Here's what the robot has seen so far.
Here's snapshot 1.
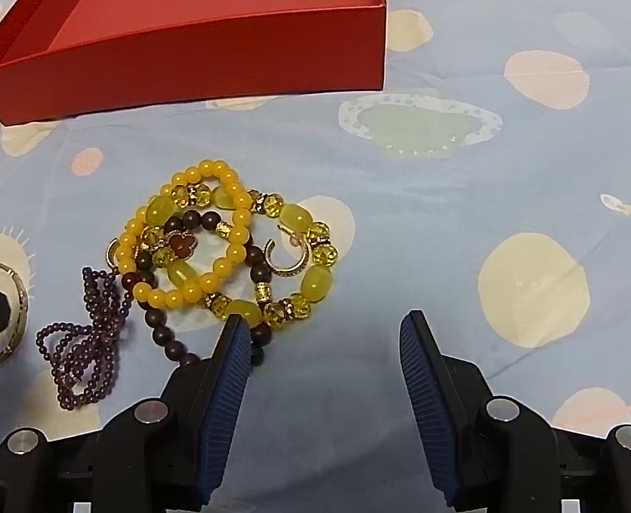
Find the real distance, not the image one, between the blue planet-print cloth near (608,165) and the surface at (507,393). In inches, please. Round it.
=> 5 inches
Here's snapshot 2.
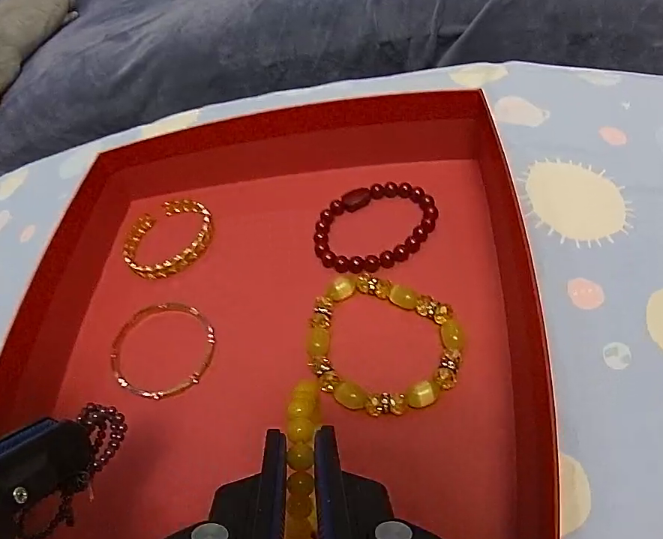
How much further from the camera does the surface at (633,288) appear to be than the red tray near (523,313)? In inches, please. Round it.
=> 1 inch
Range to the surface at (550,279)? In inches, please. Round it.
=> 8 inches
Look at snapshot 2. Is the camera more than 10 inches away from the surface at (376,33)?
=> yes
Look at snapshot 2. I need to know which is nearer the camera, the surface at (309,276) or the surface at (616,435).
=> the surface at (616,435)
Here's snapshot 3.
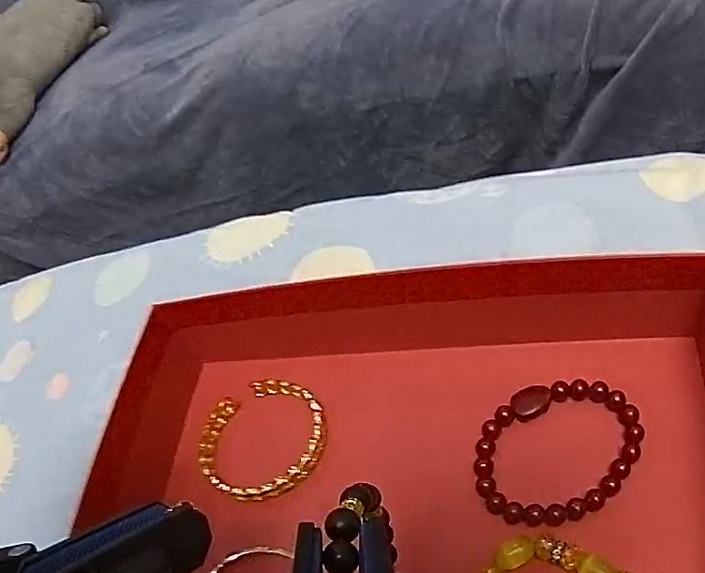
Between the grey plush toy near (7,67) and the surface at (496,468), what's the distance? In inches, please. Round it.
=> 40 inches
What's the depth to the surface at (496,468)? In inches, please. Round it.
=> 8 inches
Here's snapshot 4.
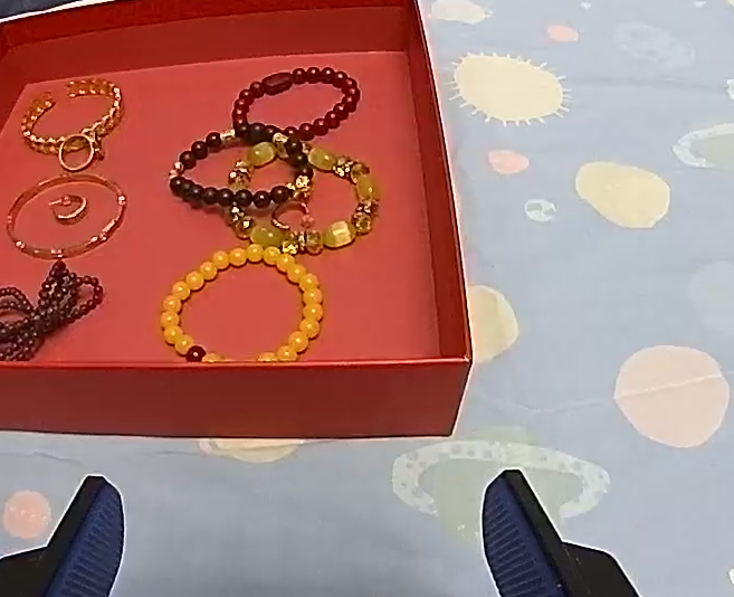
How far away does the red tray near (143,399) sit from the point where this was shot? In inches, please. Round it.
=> 8 inches
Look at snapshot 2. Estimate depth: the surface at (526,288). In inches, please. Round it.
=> 6 inches
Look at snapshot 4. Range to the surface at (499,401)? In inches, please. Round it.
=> 10 inches
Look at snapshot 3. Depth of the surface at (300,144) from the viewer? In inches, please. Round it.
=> 29 inches
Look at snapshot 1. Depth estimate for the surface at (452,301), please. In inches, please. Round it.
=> 6 inches
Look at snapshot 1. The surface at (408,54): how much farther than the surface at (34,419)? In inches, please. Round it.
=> 2 inches
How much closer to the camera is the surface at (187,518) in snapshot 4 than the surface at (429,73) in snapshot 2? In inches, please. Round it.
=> 5 inches
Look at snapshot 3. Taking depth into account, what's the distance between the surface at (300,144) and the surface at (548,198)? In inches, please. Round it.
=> 20 inches
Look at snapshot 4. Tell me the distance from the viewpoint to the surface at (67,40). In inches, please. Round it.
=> 14 inches
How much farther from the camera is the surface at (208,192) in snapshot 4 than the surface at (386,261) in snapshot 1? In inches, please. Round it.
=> 5 inches
